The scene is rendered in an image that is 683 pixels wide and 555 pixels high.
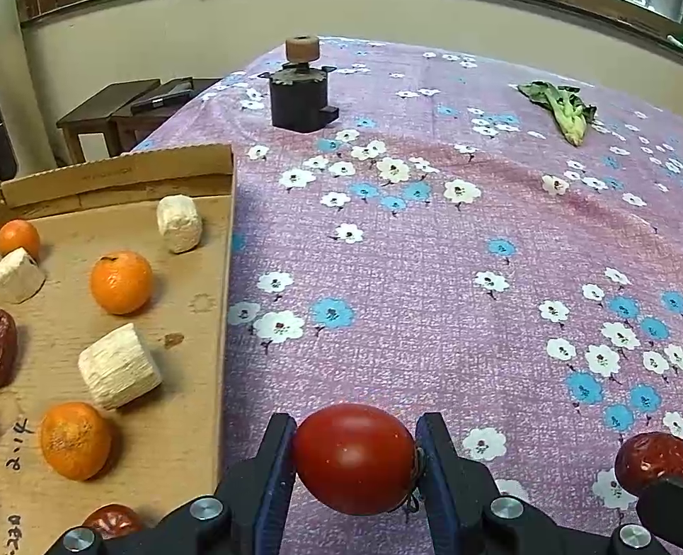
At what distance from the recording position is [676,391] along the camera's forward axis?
19.7 centimetres

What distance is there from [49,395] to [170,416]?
0.230 ft

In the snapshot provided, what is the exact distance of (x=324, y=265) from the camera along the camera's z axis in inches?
10.60

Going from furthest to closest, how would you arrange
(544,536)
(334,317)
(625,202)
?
(625,202)
(334,317)
(544,536)

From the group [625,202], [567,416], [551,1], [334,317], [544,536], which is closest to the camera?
[544,536]

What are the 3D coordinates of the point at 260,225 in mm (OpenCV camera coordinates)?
(-56, -36, 297)

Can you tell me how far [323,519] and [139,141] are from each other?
146.8 centimetres

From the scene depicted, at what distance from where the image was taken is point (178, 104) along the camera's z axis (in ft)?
4.03

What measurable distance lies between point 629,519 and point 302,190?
0.995 ft

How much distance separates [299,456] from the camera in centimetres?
10.3

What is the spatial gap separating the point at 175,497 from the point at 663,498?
17.2 centimetres

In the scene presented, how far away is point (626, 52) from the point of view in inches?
40.67

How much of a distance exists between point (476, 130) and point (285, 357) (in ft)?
1.10

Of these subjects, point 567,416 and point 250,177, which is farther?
point 250,177

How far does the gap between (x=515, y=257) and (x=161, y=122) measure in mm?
1214

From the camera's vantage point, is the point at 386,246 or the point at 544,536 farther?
the point at 386,246

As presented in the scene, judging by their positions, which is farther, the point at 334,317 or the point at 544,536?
the point at 334,317

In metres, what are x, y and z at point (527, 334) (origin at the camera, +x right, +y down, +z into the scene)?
(0.106, 0.031, 0.231)

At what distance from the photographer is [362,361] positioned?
0.22 metres

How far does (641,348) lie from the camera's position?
8.74 inches

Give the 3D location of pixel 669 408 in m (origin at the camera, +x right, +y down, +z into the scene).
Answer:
(0.187, 0.071, 0.189)

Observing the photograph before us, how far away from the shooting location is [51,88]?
151.8 cm

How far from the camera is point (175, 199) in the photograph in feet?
0.84
